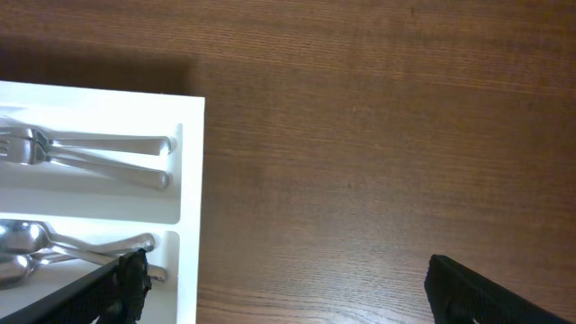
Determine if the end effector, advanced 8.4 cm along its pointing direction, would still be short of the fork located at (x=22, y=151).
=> Yes.
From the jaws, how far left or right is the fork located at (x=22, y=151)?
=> 0.273 m left, approximately.
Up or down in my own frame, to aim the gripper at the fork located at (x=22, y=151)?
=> It's down in the gripper's frame.
